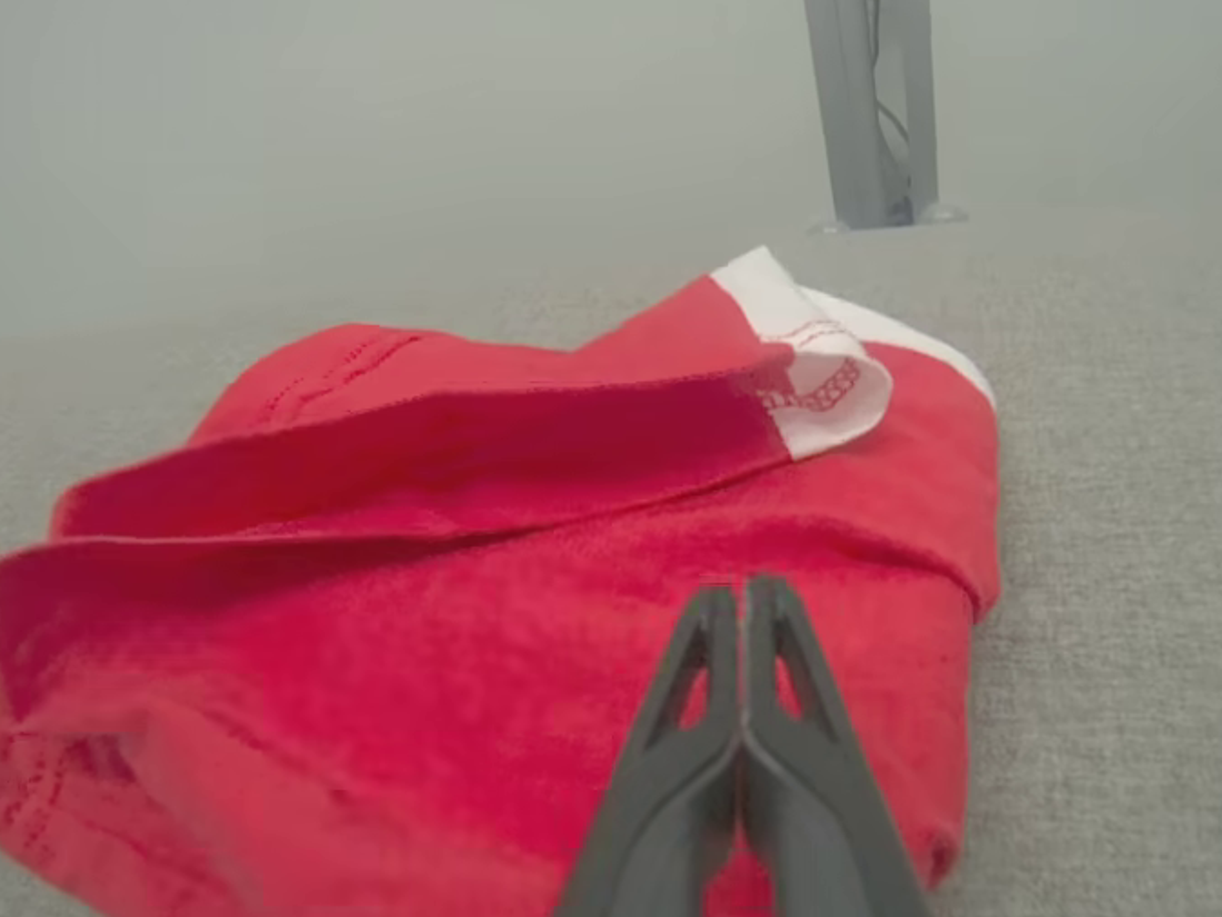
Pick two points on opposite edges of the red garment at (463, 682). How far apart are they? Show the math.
Physical size: about 17.3 cm
Edges: (46, 878), (993, 434)
Apparent size = sqrt((993 - 46)^2 + (878 - 434)^2) = 1046 px
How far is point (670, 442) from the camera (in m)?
0.149
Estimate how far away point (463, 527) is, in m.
0.144
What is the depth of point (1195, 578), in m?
0.164
